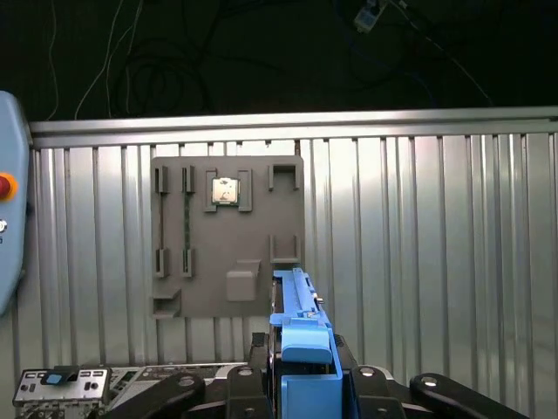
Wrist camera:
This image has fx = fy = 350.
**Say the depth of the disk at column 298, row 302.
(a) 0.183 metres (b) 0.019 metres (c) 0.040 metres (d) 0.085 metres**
(a) 0.183 metres

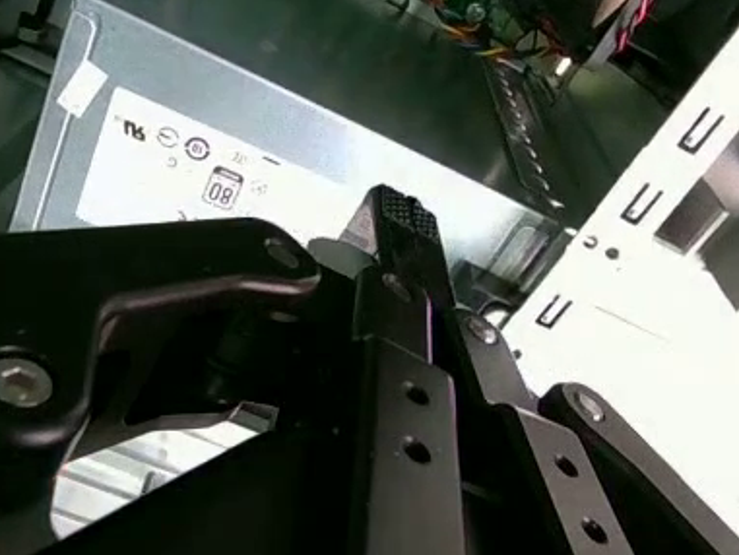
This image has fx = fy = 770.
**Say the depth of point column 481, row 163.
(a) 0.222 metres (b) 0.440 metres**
(a) 0.222 metres

